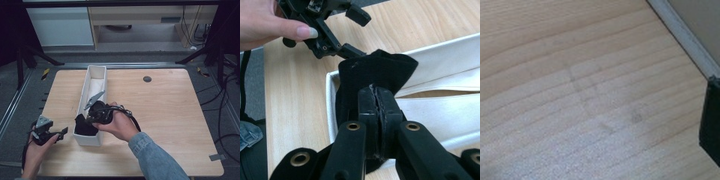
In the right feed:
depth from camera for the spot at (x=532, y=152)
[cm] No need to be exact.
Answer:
approx. 13 cm
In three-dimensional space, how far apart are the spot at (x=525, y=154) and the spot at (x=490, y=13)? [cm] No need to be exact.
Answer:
approx. 9 cm
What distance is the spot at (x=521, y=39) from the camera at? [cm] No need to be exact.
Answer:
approx. 16 cm
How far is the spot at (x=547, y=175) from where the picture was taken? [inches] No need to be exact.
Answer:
approx. 5 in
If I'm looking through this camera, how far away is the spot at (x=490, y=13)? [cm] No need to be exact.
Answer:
approx. 17 cm
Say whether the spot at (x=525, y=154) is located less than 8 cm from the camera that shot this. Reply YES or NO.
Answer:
NO
